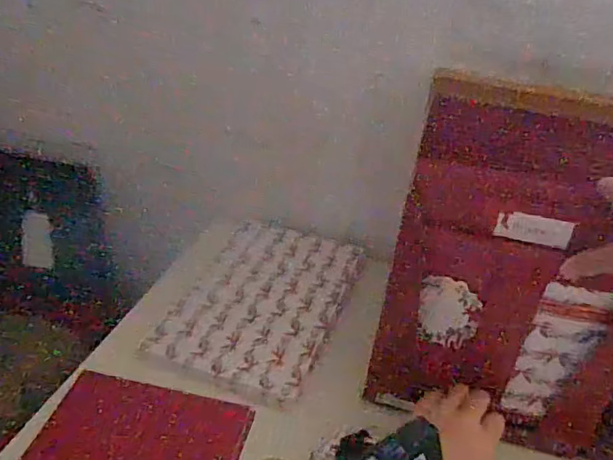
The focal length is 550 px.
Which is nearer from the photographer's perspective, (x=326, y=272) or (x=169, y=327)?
(x=169, y=327)

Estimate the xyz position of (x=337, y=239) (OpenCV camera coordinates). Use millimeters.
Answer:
(41, 12, 731)

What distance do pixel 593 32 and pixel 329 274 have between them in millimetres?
394

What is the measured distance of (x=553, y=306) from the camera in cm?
43.8

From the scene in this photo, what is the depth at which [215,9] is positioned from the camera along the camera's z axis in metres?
0.639

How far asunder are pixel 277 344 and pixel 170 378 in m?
0.119

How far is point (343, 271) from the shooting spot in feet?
2.260

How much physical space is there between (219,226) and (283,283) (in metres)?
0.132

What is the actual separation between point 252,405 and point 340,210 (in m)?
0.304

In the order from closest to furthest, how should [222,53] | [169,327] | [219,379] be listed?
[219,379]
[169,327]
[222,53]

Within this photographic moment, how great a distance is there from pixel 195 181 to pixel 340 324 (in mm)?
268

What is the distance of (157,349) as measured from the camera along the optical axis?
56.3 centimetres

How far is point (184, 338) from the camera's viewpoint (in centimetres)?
58.3

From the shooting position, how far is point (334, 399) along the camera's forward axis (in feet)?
1.786

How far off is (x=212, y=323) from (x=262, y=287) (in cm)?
8.0

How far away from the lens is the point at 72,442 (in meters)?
0.299

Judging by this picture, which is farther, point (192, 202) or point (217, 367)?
point (192, 202)

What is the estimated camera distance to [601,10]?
0.560 m

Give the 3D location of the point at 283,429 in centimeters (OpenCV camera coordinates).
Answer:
(-2.1, 18.7, 51.4)

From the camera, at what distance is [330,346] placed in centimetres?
59.3

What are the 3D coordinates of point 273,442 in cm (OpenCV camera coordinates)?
(-3.0, 19.6, 50.3)

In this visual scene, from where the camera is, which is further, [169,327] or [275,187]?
[275,187]

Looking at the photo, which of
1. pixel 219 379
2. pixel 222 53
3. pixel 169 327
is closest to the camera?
pixel 219 379
